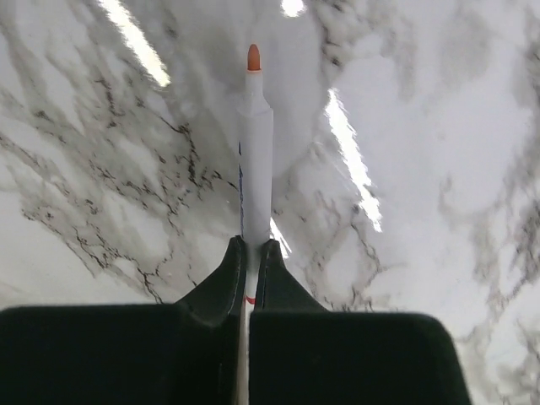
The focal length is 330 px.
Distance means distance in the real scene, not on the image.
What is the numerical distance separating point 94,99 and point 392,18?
0.380 feet

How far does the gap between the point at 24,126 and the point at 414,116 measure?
0.160 metres

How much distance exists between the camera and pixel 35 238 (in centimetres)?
15.8

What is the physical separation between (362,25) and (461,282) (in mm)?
164

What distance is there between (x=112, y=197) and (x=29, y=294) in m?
0.083

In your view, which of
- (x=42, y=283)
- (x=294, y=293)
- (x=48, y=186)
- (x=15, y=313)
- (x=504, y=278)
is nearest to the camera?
(x=15, y=313)

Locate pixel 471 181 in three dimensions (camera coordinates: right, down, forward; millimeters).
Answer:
(99, -12, 162)

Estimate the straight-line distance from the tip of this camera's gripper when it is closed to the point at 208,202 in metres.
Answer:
0.032

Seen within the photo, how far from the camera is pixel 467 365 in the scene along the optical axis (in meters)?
0.259

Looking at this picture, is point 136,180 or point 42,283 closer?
point 136,180

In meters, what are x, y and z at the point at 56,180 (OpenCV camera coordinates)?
(-0.094, -0.011, 0.143)

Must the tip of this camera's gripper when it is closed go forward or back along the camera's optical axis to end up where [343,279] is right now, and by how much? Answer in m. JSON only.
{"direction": "forward", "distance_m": 0.043}

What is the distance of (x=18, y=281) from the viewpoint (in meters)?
0.172

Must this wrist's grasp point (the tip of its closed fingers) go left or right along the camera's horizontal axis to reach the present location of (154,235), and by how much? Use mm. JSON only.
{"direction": "left", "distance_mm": 52}

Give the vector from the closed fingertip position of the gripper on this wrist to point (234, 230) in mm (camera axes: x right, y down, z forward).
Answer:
(-12, -7, 17)

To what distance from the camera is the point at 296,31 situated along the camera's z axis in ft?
0.391

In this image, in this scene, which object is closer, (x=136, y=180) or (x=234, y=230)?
(x=136, y=180)

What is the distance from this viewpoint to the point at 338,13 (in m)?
0.117

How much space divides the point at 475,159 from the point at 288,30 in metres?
0.107

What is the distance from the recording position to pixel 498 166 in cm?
15.9

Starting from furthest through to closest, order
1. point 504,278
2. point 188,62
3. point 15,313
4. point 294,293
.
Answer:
point 504,278 → point 188,62 → point 294,293 → point 15,313

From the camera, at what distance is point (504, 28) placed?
0.125 m

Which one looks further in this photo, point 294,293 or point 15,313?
point 294,293

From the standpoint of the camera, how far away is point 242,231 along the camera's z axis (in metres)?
0.152

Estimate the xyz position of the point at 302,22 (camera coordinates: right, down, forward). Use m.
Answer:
(0.011, -0.066, 0.118)

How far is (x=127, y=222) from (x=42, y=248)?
0.153ft

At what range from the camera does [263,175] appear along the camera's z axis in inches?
4.88
